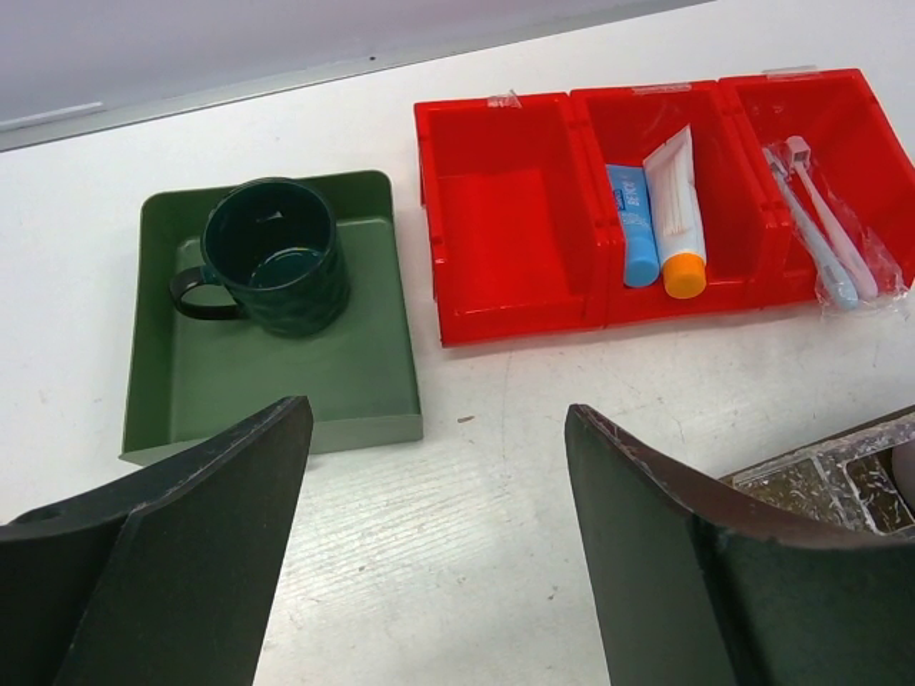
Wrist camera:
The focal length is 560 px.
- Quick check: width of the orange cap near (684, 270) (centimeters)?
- Something like 2.7 centimeters.
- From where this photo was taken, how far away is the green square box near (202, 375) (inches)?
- Depth: 16.3 inches.
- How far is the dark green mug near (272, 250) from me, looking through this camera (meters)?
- The camera is 0.438 meters from the dark green mug near (272, 250).
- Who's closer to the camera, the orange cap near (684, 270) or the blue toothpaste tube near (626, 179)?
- The orange cap.
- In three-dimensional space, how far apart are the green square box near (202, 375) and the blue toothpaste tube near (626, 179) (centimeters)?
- Around 36.7 centimeters.
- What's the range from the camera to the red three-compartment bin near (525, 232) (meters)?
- It's roughly 0.463 meters from the lens.
